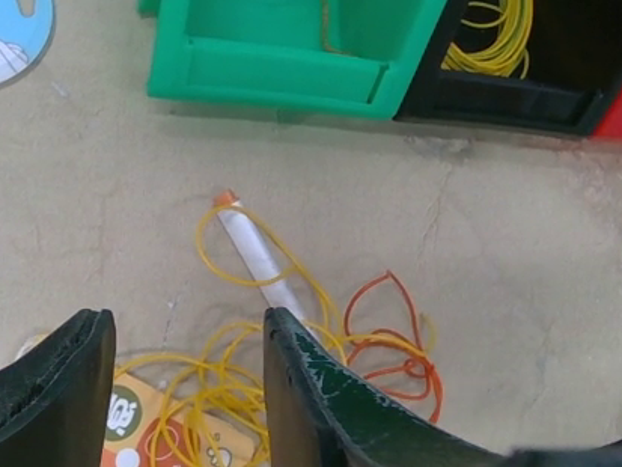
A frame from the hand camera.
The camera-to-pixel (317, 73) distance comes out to 28.7 centimetres.
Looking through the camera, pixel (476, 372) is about 34.8 centimetres away.
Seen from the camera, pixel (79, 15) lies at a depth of 28.8 centimetres.
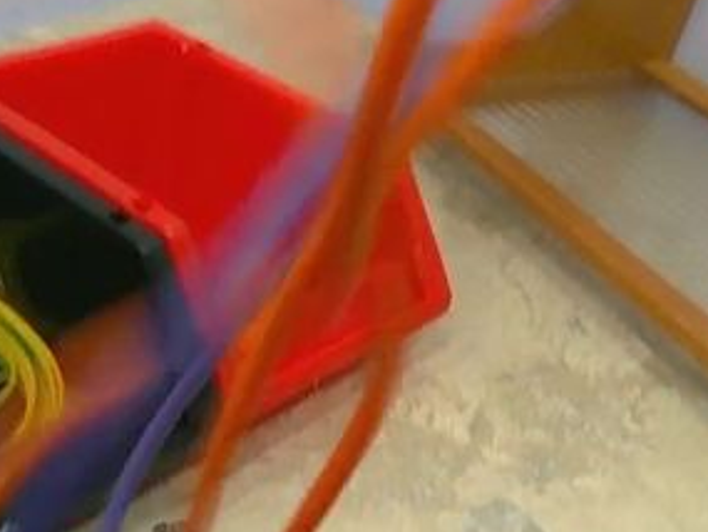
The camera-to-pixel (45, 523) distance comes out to 31.5 centimetres.
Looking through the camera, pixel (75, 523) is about 32.5 centimetres away.
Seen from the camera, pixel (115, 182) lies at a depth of 35.0 centimetres.
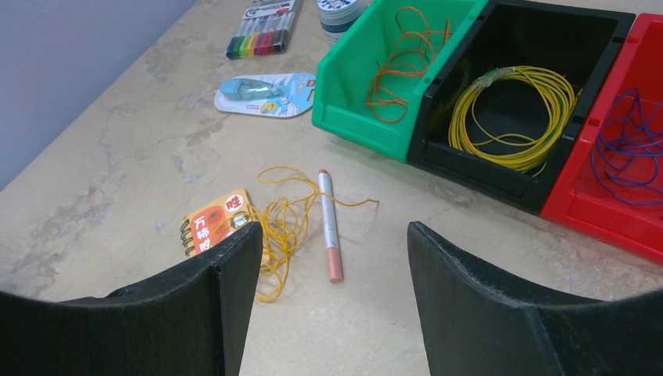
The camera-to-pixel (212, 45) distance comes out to 58.1 centimetres.
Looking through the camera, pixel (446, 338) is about 9.7 centimetres away.
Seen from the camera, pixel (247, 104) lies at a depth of 47.1 centimetres.
